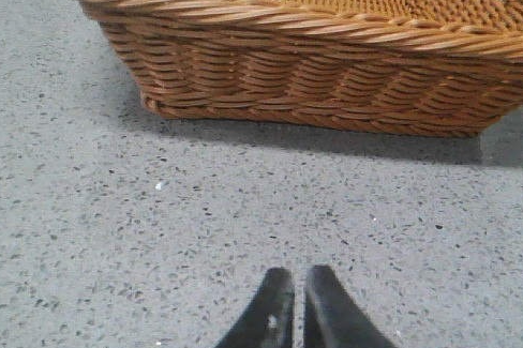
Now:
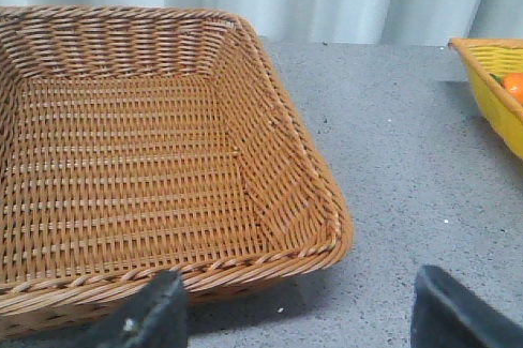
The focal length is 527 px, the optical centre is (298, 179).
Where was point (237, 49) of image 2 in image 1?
out of view
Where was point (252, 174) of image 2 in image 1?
hidden
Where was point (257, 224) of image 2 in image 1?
hidden
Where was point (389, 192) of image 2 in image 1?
out of view
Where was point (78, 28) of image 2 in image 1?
out of view
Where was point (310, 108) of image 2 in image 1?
hidden
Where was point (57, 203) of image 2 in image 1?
hidden
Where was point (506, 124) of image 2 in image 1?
out of view
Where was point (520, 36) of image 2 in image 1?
out of view
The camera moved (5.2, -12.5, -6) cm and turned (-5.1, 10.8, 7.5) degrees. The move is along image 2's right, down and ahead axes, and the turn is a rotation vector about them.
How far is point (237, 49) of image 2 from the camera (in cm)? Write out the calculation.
In image 1: out of view, so can't triangulate
Depth by eye ≈ 48.7 cm
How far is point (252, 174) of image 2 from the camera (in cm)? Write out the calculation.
In image 1: hidden, so can't triangulate
Depth by eye ≈ 39.7 cm
